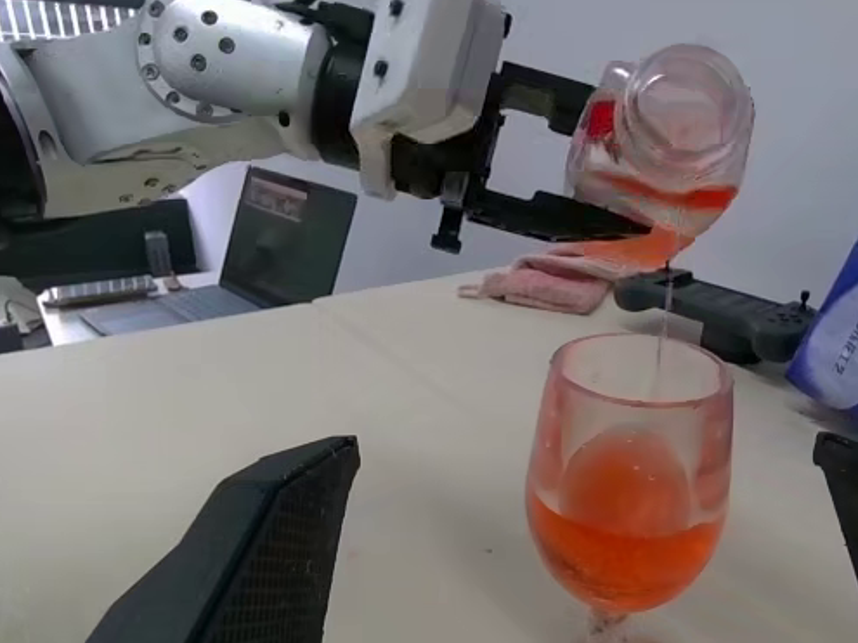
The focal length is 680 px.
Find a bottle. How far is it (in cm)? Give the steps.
Pixel: (657, 155)
Opposite edges: (574, 136), (742, 172)
Span in the image = √((742 − 574)² + (172 − 136)²) = 172 px
Real span ≈ 6.3 cm
Depth = focal length × real span / span in the image = 680 × 6.3 / 172 = 24.9 cm
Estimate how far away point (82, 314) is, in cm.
100.3
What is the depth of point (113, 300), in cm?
107.3
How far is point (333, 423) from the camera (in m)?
0.538
